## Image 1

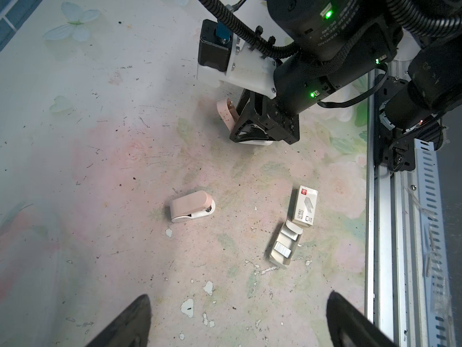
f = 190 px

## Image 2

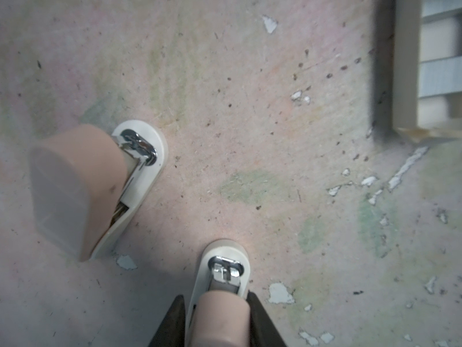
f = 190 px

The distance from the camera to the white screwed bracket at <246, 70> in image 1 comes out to 0.20 m.
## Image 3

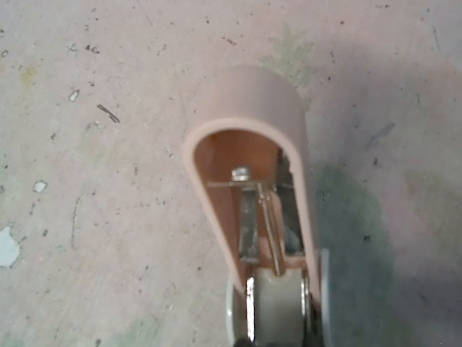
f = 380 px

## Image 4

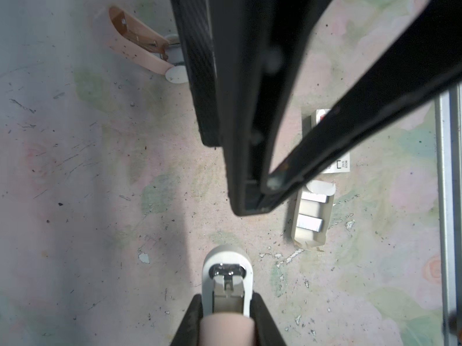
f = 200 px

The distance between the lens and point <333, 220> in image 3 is 0.13 m.
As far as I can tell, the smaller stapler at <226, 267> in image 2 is 0.10 m from the camera.
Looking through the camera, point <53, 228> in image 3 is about 0.15 m away.
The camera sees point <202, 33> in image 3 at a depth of 0.15 m.
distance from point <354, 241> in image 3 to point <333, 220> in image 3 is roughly 0.01 m
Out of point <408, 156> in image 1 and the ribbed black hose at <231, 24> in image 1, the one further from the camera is point <408, 156> in image 1.
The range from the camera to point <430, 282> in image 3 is 0.11 m.
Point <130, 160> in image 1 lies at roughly 0.33 m from the camera.
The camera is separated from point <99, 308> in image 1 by 0.25 m.
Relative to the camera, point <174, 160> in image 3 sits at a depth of 0.15 m.
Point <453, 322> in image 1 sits 0.26 m from the camera.
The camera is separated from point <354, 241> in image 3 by 0.12 m.
